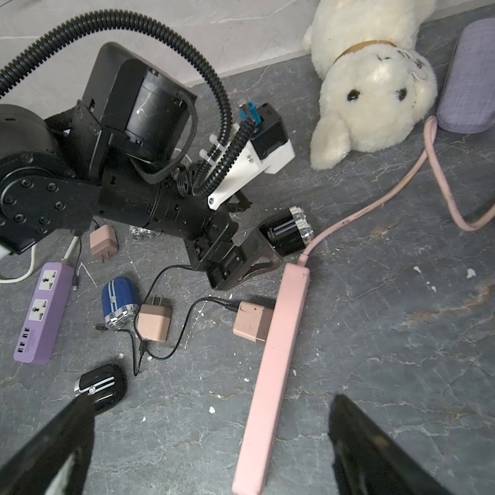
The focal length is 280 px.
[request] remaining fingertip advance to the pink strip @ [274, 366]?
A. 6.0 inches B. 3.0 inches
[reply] A. 6.0 inches
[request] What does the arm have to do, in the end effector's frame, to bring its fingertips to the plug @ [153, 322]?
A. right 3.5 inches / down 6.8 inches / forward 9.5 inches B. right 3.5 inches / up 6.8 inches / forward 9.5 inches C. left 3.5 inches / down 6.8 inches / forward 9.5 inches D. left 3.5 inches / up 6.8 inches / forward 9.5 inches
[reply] C. left 3.5 inches / down 6.8 inches / forward 9.5 inches
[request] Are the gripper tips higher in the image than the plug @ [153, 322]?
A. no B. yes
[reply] A. no
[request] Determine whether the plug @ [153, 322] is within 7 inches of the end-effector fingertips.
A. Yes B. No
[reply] B. No
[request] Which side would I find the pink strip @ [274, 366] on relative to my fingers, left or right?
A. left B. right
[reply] B. right
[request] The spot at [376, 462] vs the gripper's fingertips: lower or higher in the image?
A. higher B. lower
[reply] B. lower
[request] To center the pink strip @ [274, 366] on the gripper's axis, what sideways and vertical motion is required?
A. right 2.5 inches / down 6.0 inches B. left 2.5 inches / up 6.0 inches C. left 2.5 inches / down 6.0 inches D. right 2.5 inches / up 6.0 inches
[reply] A. right 2.5 inches / down 6.0 inches
